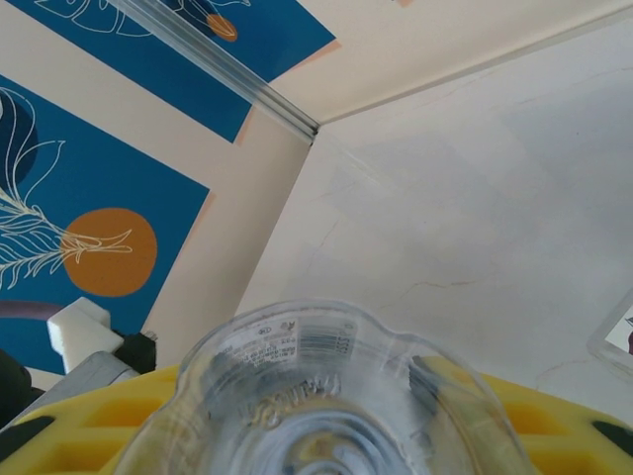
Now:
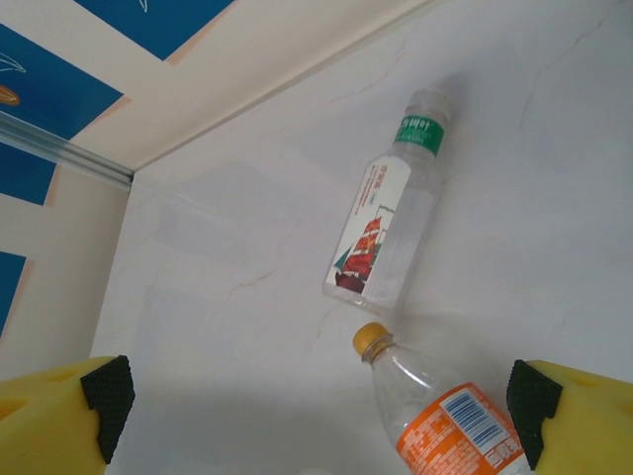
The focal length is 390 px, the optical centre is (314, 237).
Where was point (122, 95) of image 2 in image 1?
[333, 39]
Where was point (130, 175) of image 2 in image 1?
[314, 128]
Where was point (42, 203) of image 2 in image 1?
[232, 141]
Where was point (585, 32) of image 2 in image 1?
out of view
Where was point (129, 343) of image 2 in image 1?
[281, 300]
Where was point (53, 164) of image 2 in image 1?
[249, 105]
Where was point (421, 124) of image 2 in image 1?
out of view
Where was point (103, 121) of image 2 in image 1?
[306, 66]
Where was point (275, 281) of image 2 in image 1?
[477, 294]
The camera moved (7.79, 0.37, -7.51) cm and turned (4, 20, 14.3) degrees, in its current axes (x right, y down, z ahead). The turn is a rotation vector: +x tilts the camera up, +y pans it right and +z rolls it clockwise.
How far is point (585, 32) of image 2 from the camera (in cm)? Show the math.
Match in image 1: out of view, so can't triangulate
Depth: about 31.4 cm
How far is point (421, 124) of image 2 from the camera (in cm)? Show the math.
Match in image 1: out of view, so can't triangulate
Depth: about 33.7 cm
